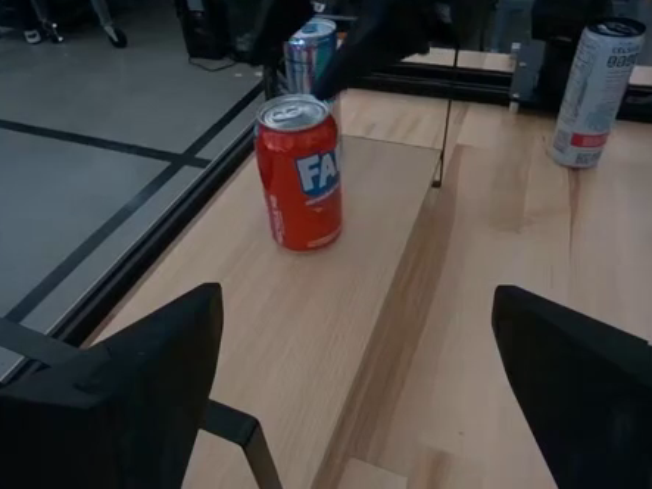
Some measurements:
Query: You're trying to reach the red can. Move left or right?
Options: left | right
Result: left
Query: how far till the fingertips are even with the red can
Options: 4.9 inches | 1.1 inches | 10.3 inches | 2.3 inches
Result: 10.3 inches
